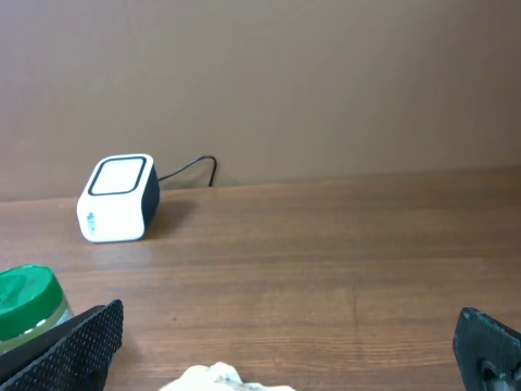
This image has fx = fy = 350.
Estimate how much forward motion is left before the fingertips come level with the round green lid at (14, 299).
About 135 millimeters.
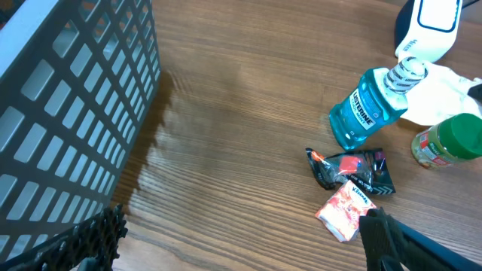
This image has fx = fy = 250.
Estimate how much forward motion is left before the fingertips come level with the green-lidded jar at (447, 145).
About 242 millimeters.
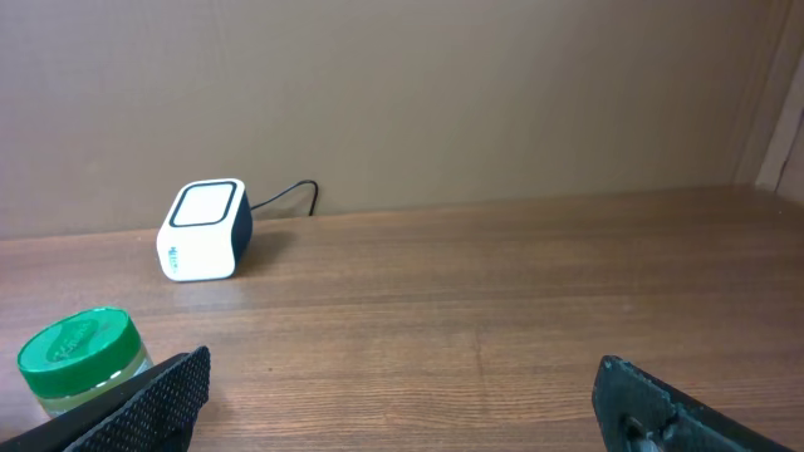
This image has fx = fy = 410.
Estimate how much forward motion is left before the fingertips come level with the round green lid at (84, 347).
About 135 millimeters.
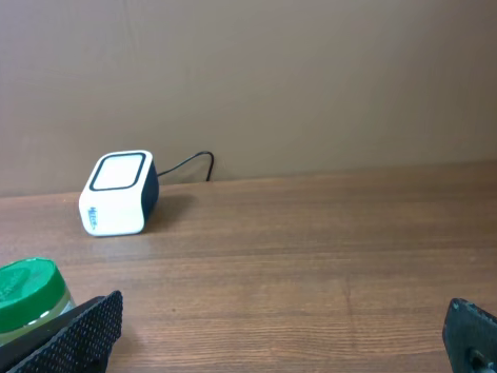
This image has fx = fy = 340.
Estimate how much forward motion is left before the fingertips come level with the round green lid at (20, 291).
About 135 millimeters.
